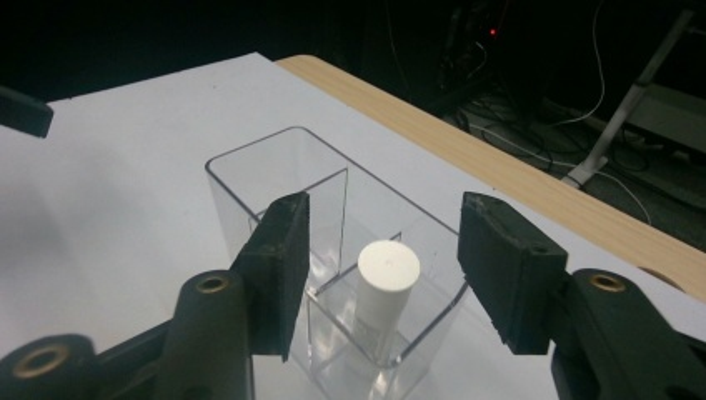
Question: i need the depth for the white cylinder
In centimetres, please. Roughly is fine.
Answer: 14 cm

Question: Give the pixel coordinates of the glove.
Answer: glove not visible

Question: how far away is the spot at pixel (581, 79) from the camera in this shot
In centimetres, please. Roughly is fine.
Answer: 155 cm

